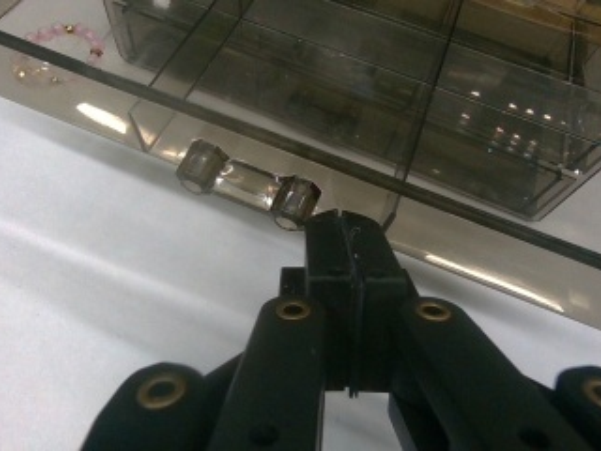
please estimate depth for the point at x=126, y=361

15.1 centimetres from the camera.

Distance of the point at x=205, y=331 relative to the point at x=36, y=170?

They're about 11.1 centimetres apart.

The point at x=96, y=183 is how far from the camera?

Estimated at 18.6 centimetres.

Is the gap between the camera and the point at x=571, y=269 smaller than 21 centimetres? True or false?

True

